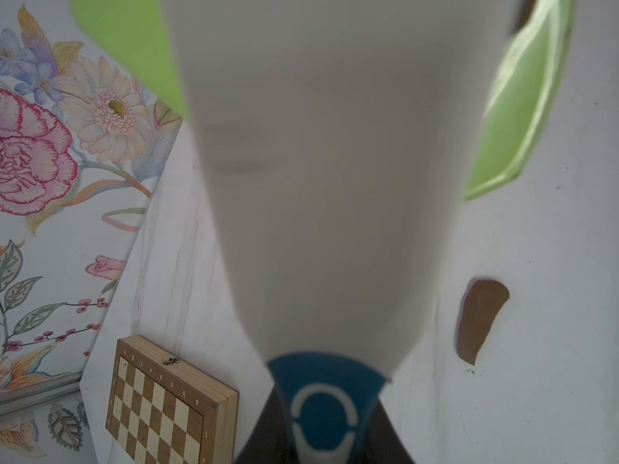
Find the depth of the spot at pixel (81, 337).
A: 555 mm
B: 280 mm
=> A: 555 mm
Looking at this photo, what's the depth of the spot at pixel (462, 296)?
A: 87 mm
B: 178 mm
C: 739 mm
D: 362 mm
=> B: 178 mm
For this image, determine the depth of the spot at pixel (334, 388).
A: 58 mm
B: 28 mm
C: 40 mm
=> A: 58 mm
What distance is the spot at pixel (539, 422) from the camera at?
A: 150 mm
B: 82 mm
=> A: 150 mm
What depth does the camera see the spot at pixel (251, 360) at?
A: 204 mm
B: 412 mm
C: 586 mm
D: 290 mm
=> D: 290 mm
Along the viewing direction, how far away is the spot at pixel (72, 212)?
A: 434 mm
B: 71 mm
C: 238 mm
D: 130 mm
=> A: 434 mm
Find the distance between the spot at pixel (258, 400) and the camera.
A: 280 mm
B: 582 mm
=> A: 280 mm
